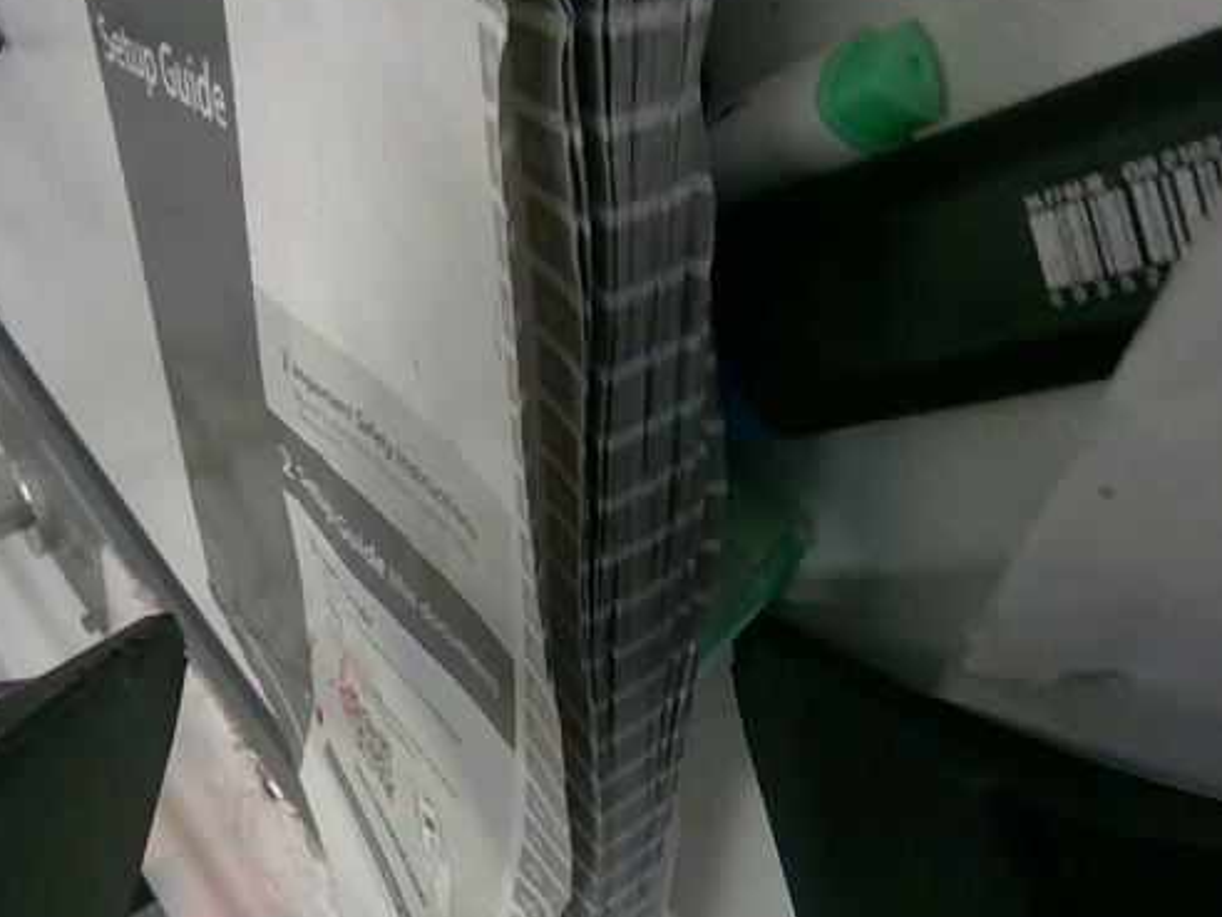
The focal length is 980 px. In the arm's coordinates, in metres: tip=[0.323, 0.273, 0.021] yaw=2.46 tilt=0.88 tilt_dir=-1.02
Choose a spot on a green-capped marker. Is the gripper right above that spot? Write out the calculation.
Green-capped marker: at (860, 93)
Going straight down, the gripper lands at: (461, 640)
Error right in the image ≈ 0.033 m
Error up in the image ≈ 0.080 m
Image right, in the arm's axes = (cos(yaw), sin(yaw)) = (cos(2.46), sin(2.46)) = (-0.777, 0.630)
Image up, in the arm's axes = (-sin(yaw), cos(yaw)) = (-0.630, -0.777)
Move = error right × image right + error up × image up = 0.033 × (-0.777, 0.630) + 0.080 × (-0.630, -0.777) = (-0.076, -0.041) m
New position = tip + move = (0.323, 0.273) + (-0.076, -0.041) = (0.247, 0.232) m
Length of the move = √((-0.076)² + (-0.041)²) = 0.086 m
Lined up (within 0.02 m)? 0.086 ≥ 0.02, so no
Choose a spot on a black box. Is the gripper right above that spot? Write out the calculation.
Black box: at (1009, 232)
Going straight down, the gripper lands at: (461, 640)
Error right in the image ≈ 0.054 m
Error up in the image ≈ 0.073 m
Image right, in the arm's axes = (cos(yaw), sin(yaw)) = (cos(2.46), sin(2.46)) = (-0.777, 0.630)
Image up, in the arm's axes = (-sin(yaw), cos(yaw)) = (-0.630, -0.777)
Move = error right × image right + error up × image up = 0.054 × (-0.777, 0.630) + 0.073 × (-0.630, -0.777) = (-0.088, -0.023) m
New position = tip + move = (0.323, 0.273) + (-0.088, -0.023) = (0.235, 0.250) m
Length of the move = √((-0.088)² + (-0.023)²) = 0.091 m
Lined up (within 0.02 m)? 0.091 ≥ 0.02, so no
